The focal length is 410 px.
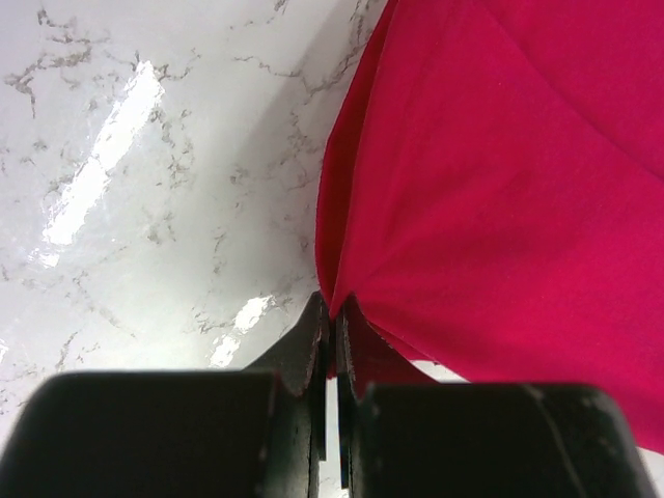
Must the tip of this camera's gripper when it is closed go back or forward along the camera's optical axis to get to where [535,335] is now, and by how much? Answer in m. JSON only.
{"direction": "forward", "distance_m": 0.042}

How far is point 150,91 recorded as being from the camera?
12.1 centimetres

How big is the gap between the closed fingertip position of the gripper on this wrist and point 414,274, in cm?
3.5

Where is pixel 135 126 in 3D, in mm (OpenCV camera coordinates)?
(-62, -38, 123)

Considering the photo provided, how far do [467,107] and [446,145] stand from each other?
15mm

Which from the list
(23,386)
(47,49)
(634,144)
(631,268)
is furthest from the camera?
(631,268)

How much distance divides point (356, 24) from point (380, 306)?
0.330 feet

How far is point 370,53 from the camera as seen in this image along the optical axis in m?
0.13

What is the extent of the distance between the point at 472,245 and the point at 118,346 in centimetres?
14.0

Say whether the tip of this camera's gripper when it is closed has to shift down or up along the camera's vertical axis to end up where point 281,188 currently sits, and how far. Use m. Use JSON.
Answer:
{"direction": "up", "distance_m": 0.040}

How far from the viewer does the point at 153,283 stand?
0.14 metres

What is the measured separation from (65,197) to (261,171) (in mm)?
61

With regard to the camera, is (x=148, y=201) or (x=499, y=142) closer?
(x=148, y=201)

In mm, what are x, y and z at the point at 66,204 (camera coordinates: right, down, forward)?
(-85, -14, 126)

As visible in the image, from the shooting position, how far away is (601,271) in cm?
18.5

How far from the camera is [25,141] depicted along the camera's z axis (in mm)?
117

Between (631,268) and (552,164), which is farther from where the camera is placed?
(631,268)

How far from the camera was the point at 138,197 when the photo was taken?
0.428 feet

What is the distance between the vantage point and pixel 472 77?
0.463 ft

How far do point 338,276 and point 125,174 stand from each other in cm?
7.6

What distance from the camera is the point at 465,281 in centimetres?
16.7

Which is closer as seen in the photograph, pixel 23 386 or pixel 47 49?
pixel 47 49

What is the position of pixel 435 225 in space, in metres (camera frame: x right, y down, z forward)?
(0.038, -0.010, 0.157)

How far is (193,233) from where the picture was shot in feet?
0.46

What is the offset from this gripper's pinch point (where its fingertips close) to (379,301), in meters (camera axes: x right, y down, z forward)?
(0.018, 0.001, 0.011)

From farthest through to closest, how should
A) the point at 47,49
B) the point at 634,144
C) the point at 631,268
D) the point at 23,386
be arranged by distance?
1. the point at 631,268
2. the point at 634,144
3. the point at 23,386
4. the point at 47,49

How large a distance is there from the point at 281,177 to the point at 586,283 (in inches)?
5.80
